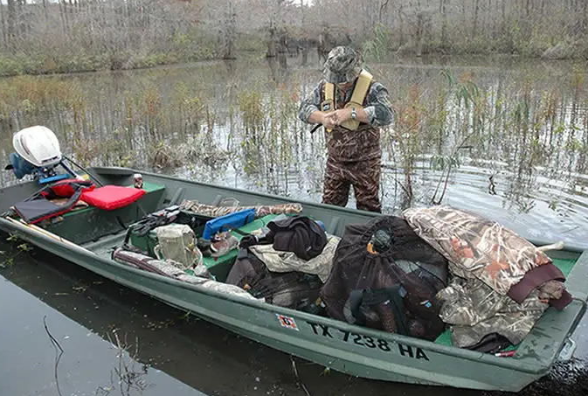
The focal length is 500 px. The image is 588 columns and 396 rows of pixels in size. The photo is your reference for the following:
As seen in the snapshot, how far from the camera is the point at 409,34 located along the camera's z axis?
26.6 metres

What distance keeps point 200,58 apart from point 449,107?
920 inches

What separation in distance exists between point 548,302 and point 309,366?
1540mm

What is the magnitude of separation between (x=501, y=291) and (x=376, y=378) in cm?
103

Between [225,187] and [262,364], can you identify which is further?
[225,187]

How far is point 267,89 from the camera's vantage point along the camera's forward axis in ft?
42.8

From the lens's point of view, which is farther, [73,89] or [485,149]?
[73,89]

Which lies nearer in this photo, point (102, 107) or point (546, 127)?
point (546, 127)

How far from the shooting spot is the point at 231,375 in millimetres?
3386

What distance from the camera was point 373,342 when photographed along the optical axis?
2.77 meters

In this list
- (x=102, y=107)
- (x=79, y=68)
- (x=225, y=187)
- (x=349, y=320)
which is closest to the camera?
(x=349, y=320)

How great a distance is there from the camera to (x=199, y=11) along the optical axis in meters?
33.1

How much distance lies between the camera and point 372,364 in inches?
114

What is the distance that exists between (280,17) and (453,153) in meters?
28.5

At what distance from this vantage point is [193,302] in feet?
11.7

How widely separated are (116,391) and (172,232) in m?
1.25

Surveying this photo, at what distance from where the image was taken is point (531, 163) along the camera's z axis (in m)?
6.77

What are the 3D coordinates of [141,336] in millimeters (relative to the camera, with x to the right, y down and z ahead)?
(-1158, 1057, 3850)

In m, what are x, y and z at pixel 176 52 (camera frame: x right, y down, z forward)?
(-6.93, -8.58, 29.45)

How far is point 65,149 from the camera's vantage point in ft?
29.5

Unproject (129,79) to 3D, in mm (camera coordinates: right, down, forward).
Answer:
(-6458, -4640, 19723)

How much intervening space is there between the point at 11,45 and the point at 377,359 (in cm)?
2738

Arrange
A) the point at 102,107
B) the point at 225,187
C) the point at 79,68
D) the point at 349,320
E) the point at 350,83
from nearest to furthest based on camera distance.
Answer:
the point at 349,320 < the point at 350,83 < the point at 225,187 < the point at 102,107 < the point at 79,68
